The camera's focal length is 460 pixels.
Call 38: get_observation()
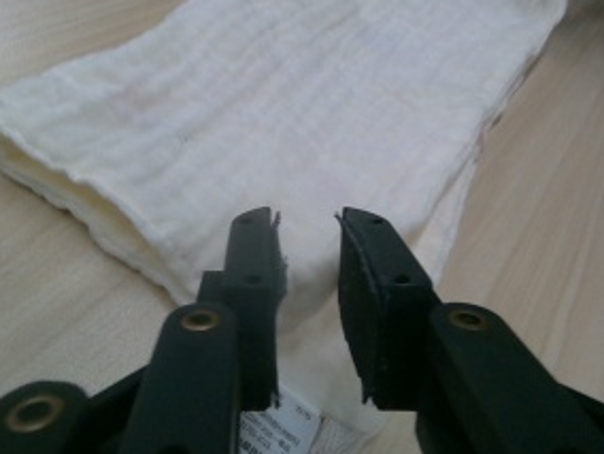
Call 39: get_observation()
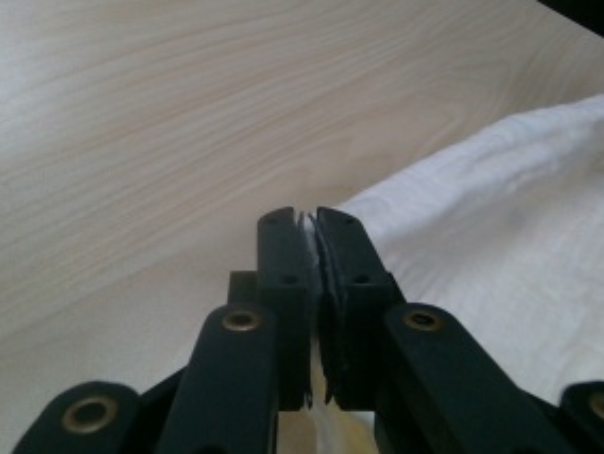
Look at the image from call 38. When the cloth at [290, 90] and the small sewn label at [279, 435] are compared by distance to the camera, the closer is the small sewn label.
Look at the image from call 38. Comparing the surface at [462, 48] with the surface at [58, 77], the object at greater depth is the surface at [462, 48].
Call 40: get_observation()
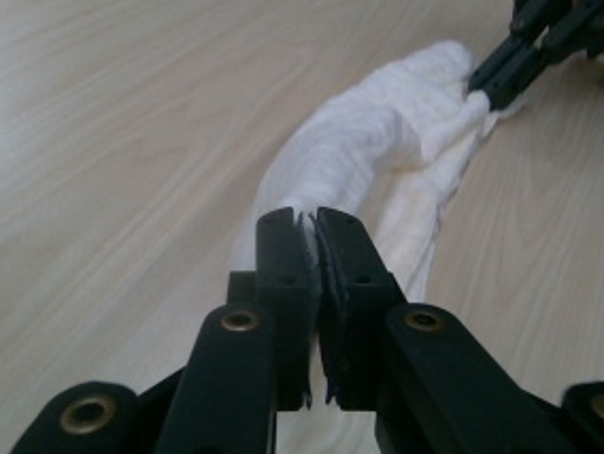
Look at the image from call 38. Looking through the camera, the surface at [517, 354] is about 6.4 centimeters away.
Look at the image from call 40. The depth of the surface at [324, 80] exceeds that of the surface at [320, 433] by 14.0 centimeters.
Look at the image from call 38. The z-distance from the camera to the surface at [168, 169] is 13.2 centimeters.
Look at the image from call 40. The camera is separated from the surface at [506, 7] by 40.8 centimeters.
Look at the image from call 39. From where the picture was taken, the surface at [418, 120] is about 27.9 centimeters away.
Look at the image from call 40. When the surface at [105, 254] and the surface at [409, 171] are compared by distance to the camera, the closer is the surface at [105, 254].
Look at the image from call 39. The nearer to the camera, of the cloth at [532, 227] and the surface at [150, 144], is the surface at [150, 144].
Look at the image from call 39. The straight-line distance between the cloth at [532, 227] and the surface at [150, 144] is 18.9 centimeters.
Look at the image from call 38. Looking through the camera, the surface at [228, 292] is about 7.3 centimeters away.
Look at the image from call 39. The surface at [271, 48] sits 27.9 centimeters from the camera.
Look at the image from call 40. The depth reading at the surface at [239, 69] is 28.2 centimeters.
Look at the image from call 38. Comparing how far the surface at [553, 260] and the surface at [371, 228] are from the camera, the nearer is the surface at [371, 228].
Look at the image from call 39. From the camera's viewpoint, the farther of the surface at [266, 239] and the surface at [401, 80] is the surface at [401, 80].
